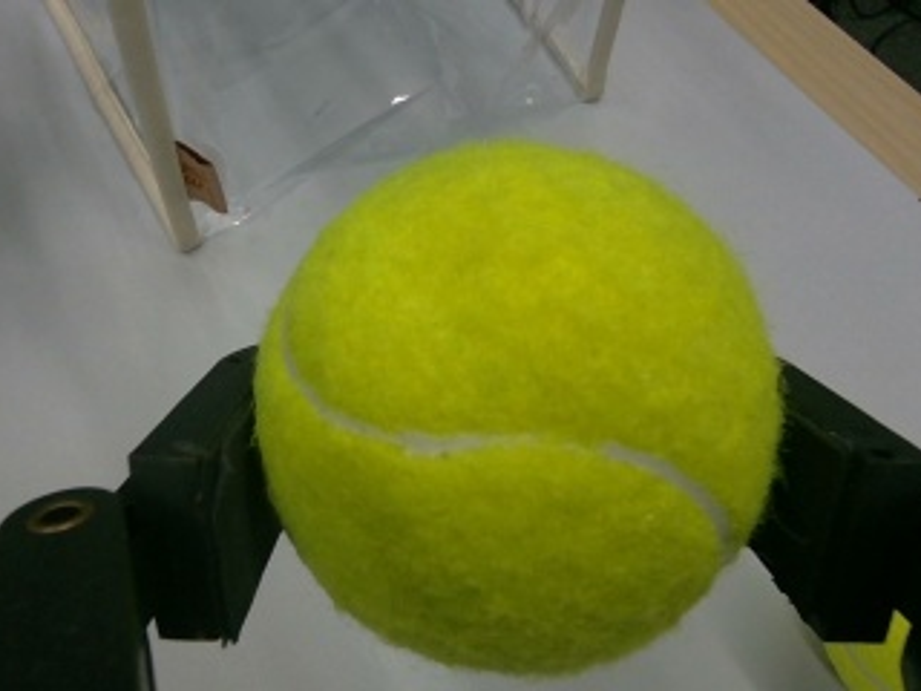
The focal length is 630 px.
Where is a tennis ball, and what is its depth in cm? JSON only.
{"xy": [519, 395], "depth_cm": 5.6}
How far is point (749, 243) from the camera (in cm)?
30.2
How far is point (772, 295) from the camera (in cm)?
28.9
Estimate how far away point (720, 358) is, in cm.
6.0
